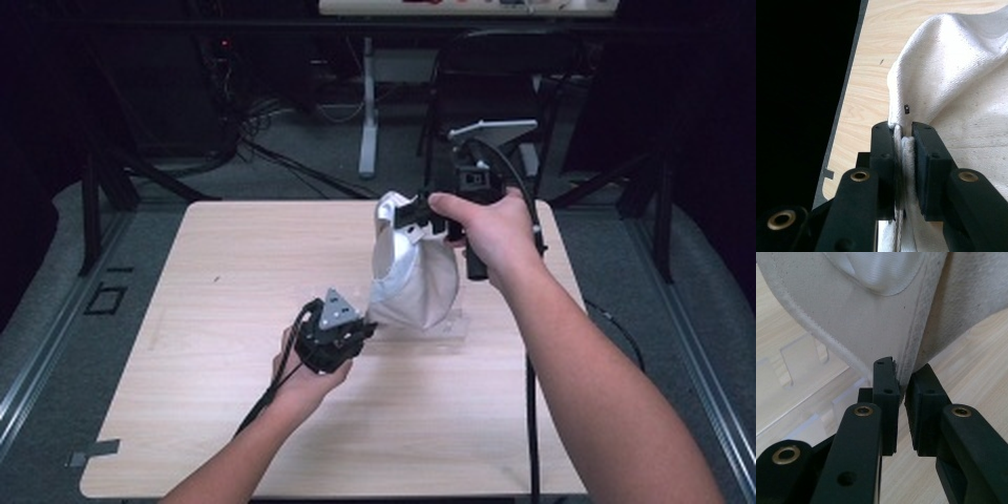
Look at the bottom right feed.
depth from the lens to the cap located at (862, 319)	5.2 inches
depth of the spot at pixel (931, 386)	3.5 inches
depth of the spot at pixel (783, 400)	8.1 inches
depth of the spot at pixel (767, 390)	7.2 inches
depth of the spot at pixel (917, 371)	3.9 inches
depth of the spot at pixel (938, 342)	3.5 inches
